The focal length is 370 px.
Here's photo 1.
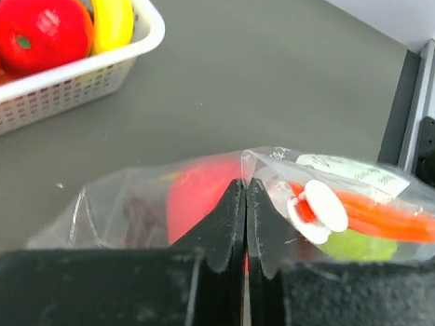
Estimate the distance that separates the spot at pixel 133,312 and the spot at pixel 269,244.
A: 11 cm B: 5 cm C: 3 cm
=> B
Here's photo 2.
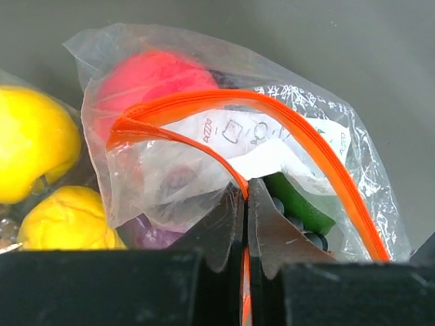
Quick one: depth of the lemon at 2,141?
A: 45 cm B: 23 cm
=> B
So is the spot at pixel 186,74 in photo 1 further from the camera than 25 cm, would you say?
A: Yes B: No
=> A
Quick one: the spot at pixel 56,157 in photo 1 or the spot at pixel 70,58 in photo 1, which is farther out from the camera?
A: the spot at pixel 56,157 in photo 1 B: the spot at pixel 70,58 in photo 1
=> A
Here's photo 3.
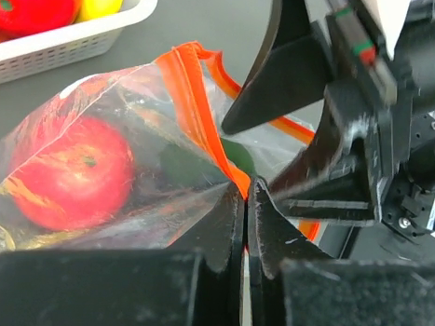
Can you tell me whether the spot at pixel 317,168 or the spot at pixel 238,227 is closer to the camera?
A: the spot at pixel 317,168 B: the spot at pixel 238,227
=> B
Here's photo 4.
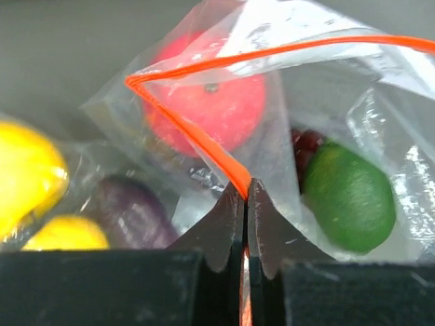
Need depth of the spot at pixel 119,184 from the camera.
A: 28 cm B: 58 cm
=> A
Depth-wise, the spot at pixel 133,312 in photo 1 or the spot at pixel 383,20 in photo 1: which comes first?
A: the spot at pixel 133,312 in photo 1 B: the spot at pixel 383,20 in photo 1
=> A
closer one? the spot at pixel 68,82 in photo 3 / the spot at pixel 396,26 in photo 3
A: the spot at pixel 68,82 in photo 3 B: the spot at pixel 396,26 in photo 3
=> B
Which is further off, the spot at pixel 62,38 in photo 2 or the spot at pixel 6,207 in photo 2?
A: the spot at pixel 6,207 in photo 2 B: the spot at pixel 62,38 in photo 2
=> B
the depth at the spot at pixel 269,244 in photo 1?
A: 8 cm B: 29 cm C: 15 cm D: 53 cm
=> A
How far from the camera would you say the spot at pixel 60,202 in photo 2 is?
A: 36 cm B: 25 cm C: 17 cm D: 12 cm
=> B
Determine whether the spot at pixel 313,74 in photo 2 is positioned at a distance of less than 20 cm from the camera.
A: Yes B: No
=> B
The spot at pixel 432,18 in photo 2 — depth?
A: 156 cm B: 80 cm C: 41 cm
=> C
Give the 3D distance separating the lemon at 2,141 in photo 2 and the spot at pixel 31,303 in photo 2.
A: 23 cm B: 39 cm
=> A
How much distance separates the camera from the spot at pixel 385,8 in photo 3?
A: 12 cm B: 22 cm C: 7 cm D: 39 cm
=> A
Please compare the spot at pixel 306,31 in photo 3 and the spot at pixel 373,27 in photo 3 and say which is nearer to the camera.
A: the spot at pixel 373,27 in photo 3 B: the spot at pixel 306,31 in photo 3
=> A
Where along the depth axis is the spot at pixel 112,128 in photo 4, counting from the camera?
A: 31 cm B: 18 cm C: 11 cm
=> A
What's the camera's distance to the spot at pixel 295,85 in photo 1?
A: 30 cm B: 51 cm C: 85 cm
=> B
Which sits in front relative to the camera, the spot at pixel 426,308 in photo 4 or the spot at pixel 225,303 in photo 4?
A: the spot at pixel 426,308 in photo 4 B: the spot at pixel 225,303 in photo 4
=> A
